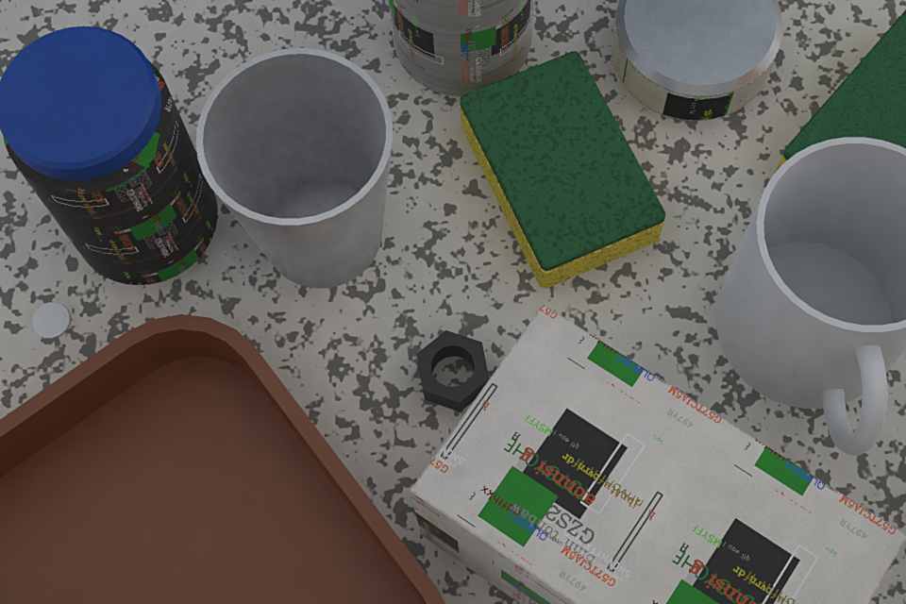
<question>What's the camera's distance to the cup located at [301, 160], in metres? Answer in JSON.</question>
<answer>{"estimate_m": 0.703}</answer>
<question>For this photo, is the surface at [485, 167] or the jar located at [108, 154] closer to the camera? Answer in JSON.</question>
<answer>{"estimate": "jar located at [108, 154]"}</answer>
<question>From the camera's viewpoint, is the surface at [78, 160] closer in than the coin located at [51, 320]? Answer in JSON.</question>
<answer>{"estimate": true}</answer>
